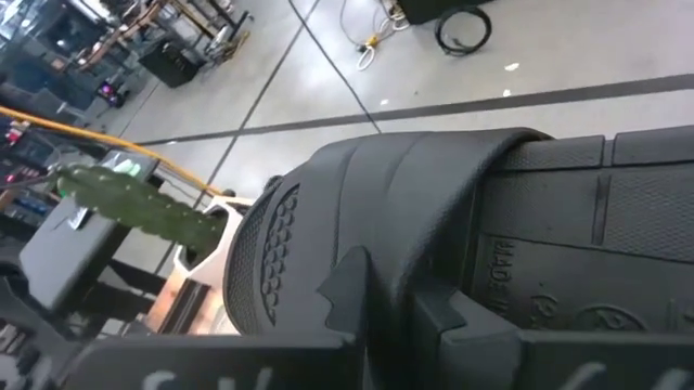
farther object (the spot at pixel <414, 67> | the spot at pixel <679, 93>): The spot at pixel <414, 67>
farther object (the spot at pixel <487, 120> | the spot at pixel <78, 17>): The spot at pixel <78, 17>
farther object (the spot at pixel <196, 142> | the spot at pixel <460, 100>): The spot at pixel <196, 142>
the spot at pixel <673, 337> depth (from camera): 0.04 meters
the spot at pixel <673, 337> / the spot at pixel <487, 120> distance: 1.86 meters
